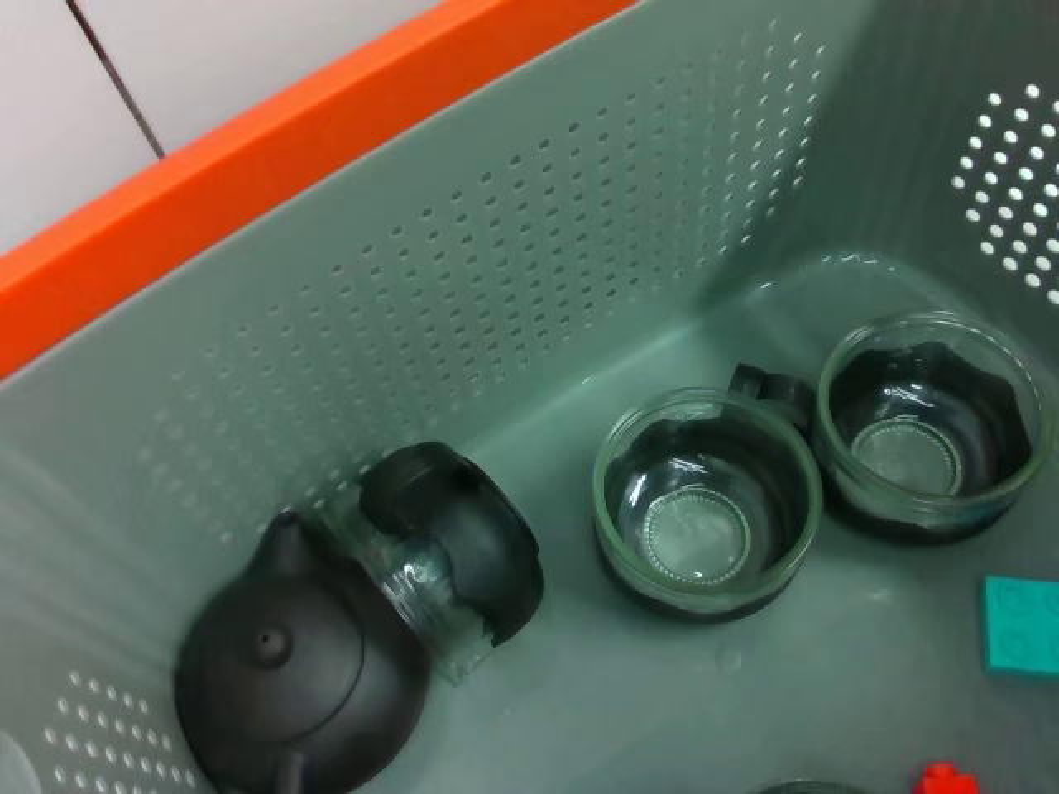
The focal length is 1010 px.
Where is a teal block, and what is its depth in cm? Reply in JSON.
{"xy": [1021, 622], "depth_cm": 33.8}
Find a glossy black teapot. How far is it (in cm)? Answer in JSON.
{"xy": [300, 670], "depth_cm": 31.0}
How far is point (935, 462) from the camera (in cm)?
37.2
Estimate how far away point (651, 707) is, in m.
0.34
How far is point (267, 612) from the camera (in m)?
0.32
